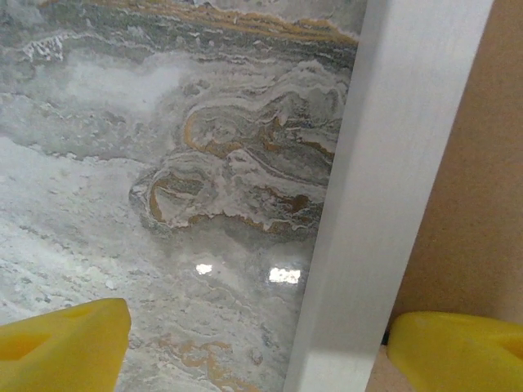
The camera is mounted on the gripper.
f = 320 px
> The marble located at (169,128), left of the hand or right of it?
left
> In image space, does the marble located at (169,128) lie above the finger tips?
yes
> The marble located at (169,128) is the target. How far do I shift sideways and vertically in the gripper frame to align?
left: 30 mm and up: 49 mm
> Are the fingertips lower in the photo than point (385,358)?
no
